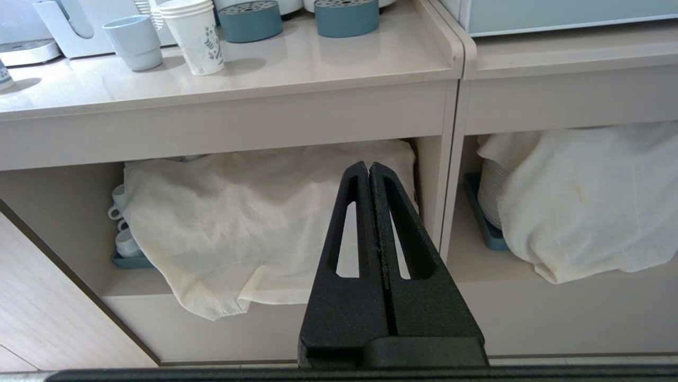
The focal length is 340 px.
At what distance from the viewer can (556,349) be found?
37.64 inches

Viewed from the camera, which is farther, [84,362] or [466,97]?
[84,362]

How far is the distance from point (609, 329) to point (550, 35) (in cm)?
79.2

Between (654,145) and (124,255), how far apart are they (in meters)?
1.195

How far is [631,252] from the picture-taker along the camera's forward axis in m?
0.737

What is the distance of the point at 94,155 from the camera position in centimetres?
56.6

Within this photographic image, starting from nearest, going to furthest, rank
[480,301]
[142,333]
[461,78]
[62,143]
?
[461,78], [62,143], [480,301], [142,333]

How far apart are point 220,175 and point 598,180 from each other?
2.629 ft

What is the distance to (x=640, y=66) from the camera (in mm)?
440

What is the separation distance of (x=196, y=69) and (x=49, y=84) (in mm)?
288

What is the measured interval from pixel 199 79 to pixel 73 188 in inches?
20.03

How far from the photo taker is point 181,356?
1046mm

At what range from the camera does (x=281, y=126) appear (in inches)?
20.49

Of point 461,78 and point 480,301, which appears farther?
point 480,301

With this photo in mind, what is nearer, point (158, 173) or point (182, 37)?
point (182, 37)

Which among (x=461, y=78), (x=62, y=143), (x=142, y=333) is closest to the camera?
(x=461, y=78)

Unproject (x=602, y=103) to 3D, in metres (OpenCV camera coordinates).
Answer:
(0.370, -0.121, 0.480)

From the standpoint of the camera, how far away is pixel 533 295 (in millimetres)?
789

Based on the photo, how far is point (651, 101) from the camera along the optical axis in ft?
1.559

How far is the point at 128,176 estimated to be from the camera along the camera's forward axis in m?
0.869

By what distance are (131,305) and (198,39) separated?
2.305 ft

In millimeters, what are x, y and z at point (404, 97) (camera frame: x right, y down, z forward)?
(91, -130, 484)

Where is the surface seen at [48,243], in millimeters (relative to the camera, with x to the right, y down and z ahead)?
(-613, 113, 724)
